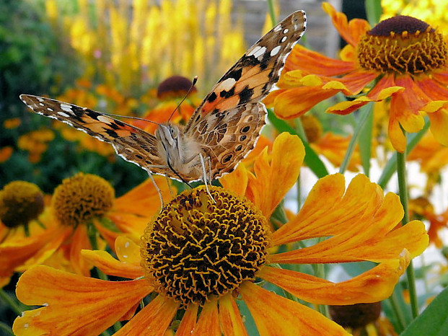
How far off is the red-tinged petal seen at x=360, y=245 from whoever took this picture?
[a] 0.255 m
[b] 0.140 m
b
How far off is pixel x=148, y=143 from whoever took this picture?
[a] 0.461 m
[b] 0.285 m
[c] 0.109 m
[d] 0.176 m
d
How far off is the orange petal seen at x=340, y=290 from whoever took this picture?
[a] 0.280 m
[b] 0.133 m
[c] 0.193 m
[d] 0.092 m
b
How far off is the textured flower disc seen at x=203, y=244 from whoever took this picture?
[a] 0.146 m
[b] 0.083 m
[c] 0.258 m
a
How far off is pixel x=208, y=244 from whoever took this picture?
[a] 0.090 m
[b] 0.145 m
b
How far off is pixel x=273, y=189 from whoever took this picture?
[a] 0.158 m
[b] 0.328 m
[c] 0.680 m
a
